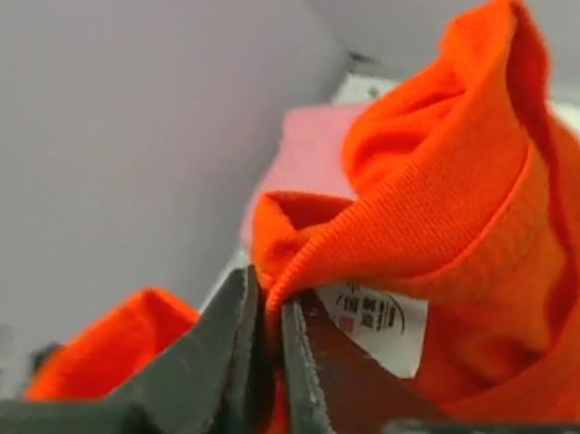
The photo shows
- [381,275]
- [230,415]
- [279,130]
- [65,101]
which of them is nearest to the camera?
[230,415]

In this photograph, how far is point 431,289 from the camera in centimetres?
14.7

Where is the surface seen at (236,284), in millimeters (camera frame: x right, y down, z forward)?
(-10, 12, 131)

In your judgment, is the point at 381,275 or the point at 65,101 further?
the point at 65,101

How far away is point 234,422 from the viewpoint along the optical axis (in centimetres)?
8.9

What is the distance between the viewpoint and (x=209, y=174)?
2.992ft

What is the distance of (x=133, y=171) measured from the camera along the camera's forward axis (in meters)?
0.834

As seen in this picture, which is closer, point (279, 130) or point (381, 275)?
point (381, 275)

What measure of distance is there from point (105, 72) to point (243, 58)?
19.7cm

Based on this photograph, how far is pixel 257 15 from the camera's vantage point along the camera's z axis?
903 millimetres

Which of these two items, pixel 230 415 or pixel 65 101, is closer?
pixel 230 415

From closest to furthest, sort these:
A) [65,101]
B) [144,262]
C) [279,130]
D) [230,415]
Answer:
[230,415] → [65,101] → [144,262] → [279,130]

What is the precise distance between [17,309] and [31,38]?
0.971 feet

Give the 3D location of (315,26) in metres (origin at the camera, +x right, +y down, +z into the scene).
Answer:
(0.034, -0.266, 0.975)

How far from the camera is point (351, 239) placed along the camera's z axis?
134mm

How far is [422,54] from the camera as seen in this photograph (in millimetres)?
909

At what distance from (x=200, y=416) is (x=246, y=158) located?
2.895 feet

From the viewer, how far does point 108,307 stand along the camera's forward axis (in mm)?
858

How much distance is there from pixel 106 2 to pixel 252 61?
219mm

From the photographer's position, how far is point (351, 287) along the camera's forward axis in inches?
5.76

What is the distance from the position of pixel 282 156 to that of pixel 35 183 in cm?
30.3

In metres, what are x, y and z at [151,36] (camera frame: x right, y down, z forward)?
(-0.160, -0.209, 0.808)

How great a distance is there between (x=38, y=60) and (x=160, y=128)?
171mm
